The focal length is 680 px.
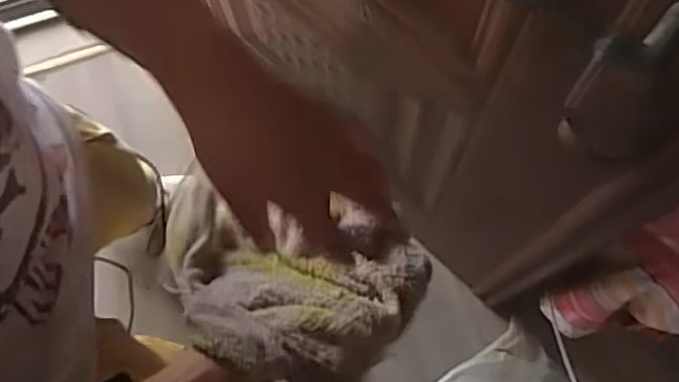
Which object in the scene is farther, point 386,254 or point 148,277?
point 148,277

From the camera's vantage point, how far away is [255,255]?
49.9cm

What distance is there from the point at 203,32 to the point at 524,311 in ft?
3.51

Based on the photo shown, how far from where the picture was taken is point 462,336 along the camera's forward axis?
130.5 centimetres

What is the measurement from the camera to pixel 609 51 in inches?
14.17

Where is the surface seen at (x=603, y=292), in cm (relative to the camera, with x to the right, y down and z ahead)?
(34.4, 13.3, 87.0)

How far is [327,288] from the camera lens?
465mm

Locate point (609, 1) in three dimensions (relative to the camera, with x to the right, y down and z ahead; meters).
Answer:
(0.148, -0.104, 0.369)

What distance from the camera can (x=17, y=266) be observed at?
0.40m

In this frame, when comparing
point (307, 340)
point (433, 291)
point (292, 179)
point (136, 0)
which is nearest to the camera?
point (136, 0)

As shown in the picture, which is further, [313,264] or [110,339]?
[110,339]

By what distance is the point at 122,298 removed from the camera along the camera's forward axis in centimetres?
103.1

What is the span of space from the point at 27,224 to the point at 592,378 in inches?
43.57

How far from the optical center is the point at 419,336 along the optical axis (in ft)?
4.43

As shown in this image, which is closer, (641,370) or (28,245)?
(28,245)

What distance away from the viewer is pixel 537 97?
0.60 m

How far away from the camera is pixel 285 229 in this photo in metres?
0.50

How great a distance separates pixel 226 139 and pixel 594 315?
0.72 meters

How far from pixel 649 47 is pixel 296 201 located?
0.682 ft

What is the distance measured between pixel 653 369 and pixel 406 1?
0.92m

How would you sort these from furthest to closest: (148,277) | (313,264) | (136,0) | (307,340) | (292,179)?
(148,277) → (313,264) → (307,340) → (292,179) → (136,0)

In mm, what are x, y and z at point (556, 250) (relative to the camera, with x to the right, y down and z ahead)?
(267, 73, 828)

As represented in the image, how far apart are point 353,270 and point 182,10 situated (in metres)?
0.22
